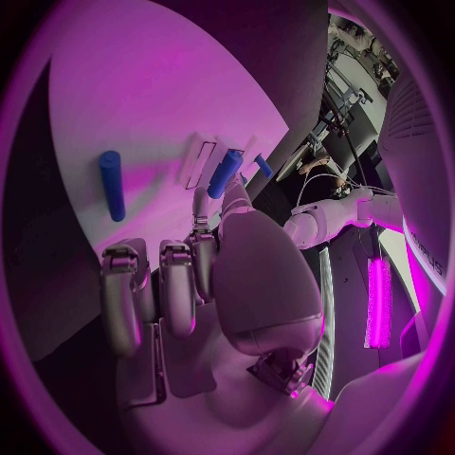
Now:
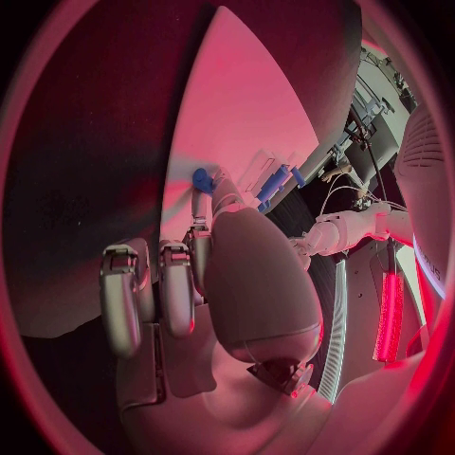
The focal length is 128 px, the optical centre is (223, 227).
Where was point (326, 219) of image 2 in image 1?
[302, 210]
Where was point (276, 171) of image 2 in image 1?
[223, 158]
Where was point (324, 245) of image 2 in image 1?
[301, 238]
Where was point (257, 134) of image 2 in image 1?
[178, 112]
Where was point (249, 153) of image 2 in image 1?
[176, 139]
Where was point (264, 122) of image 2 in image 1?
[185, 95]
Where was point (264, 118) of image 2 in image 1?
[183, 90]
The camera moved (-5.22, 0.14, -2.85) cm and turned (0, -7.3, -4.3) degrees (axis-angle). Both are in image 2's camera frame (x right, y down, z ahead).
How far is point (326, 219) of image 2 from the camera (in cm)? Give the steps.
Match in image 1: (302, 210)
Lens distortion: too large to triangulate
Estimated depth ≈ 34.1 cm
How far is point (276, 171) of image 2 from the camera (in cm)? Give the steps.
Match in image 1: (223, 158)
Lens distortion: too large to triangulate
Estimated depth ≈ 16.5 cm
